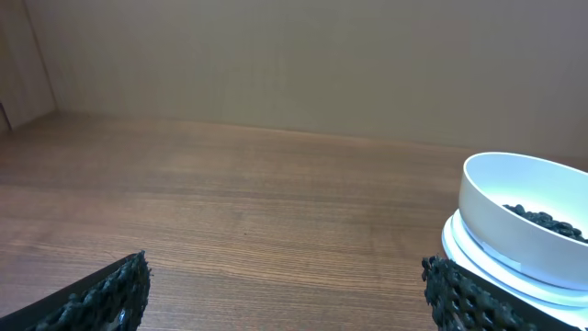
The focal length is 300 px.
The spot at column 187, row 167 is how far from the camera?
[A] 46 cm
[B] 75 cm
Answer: A
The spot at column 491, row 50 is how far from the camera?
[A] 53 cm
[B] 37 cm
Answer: A
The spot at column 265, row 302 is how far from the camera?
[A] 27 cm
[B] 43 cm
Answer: A
